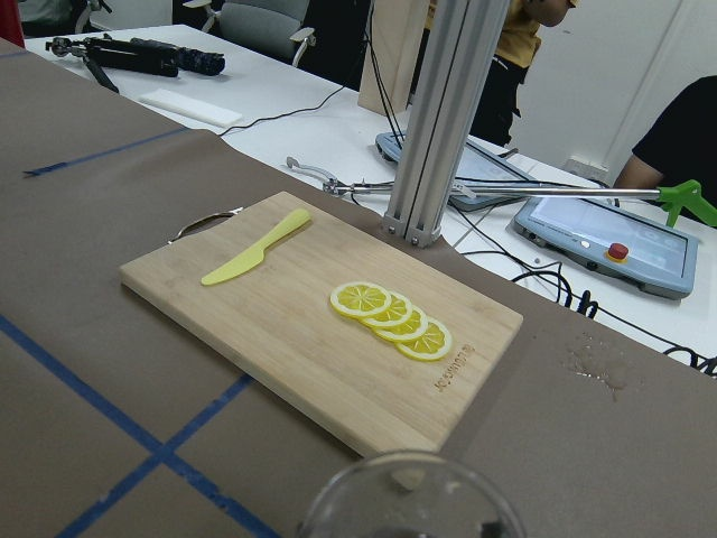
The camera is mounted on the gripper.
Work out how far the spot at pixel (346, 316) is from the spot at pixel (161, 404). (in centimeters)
approximately 17.6 cm
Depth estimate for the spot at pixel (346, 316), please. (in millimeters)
approximately 487 mm
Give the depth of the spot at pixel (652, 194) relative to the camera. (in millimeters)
approximately 956 mm
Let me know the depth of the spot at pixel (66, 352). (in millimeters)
approximately 421 mm
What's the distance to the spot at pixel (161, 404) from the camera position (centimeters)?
approximately 39.8 cm
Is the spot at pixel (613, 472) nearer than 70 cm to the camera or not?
yes
